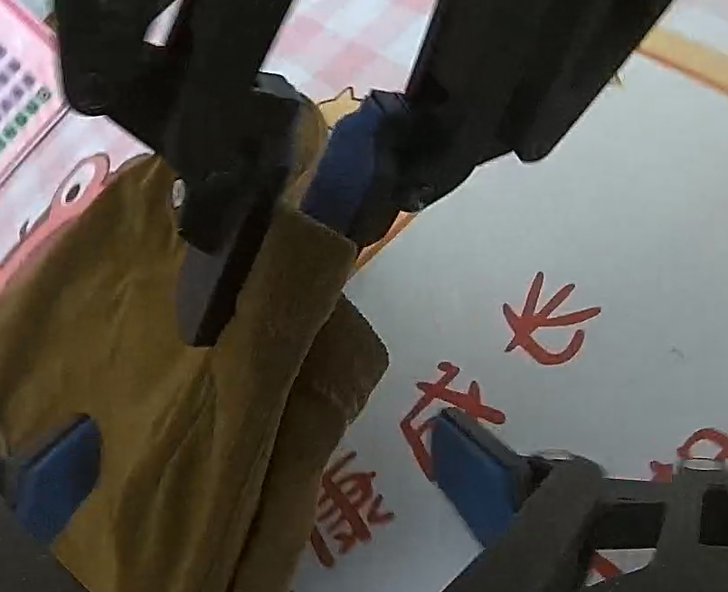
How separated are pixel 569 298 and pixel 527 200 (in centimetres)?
3.8

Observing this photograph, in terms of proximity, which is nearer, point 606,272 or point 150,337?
point 606,272

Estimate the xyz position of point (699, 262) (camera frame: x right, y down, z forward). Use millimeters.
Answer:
(91, -8, 166)

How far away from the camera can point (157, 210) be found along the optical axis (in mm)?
260

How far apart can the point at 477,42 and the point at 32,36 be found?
41.7cm

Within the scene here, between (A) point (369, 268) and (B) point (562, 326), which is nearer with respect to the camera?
(B) point (562, 326)

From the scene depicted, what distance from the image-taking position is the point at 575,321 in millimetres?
177

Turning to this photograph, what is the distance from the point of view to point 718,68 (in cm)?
18.9

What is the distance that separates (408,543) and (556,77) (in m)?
0.120

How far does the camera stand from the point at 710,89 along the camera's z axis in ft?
0.615

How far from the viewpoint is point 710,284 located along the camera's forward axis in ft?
0.528

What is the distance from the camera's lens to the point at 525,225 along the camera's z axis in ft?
0.657

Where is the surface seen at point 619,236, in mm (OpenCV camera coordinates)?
(73, -16, 182)

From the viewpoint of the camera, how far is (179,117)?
94 millimetres

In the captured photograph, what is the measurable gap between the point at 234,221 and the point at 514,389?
0.315 feet

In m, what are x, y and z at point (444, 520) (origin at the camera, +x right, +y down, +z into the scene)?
(0.022, 0.057, 0.166)

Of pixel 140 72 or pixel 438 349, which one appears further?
pixel 438 349

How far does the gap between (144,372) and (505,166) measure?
0.468ft

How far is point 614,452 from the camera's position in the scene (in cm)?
15.4

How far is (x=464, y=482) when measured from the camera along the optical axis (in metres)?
0.121

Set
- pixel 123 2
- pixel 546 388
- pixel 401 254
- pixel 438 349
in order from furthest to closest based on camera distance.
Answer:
pixel 401 254
pixel 438 349
pixel 546 388
pixel 123 2

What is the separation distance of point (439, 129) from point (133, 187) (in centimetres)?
18.9

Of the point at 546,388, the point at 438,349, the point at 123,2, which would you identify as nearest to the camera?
the point at 123,2
